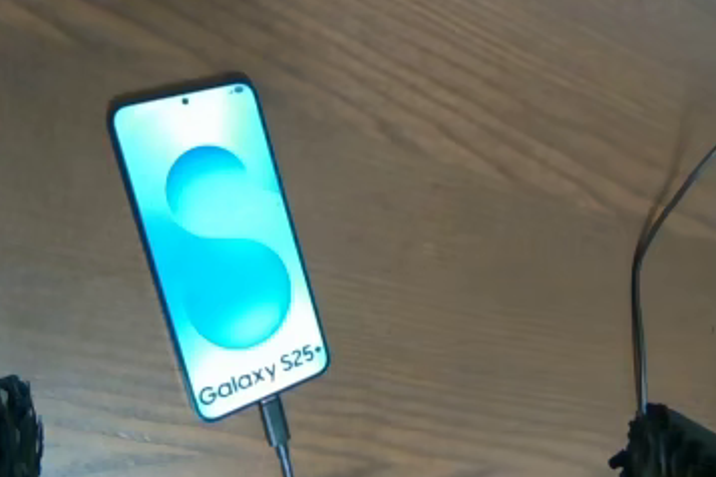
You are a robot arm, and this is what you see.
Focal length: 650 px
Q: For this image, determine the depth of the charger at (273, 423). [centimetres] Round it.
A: 33 cm.
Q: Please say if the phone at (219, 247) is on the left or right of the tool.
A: Left.
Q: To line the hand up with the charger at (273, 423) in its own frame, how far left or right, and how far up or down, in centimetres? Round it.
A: 3 cm to the left / 17 cm down.
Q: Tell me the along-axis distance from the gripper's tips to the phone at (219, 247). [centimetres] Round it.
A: 21 cm.
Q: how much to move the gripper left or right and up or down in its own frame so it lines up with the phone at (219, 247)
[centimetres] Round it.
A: 5 cm to the left / 8 cm down.
